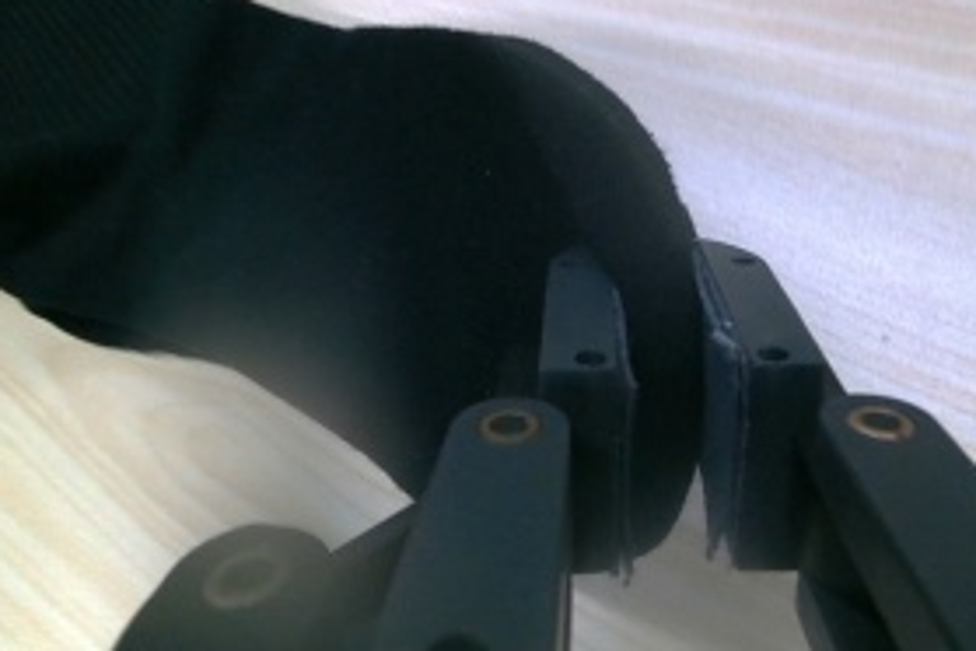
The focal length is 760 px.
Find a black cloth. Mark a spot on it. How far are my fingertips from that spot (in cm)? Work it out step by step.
Where the fingertips would meet: at (646, 302), depth ≈ 11.2 cm
Black cloth: at (271, 194), depth ≈ 17.8 cm
Forward = object depth − fingertip depth = 17.8 − 11.2 = 6.6 cm
Right of the fingertips ≈ -8.3 cm
Down from the fingertips ≈ -2.2 cm
Straight-line distance = √(forward² + right² + down²) = √(6.6² + (-8.3)² + (-2.2)²) = 10.8 cm
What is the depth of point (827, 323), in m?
0.14
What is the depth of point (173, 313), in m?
0.18
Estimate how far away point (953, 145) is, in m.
0.15
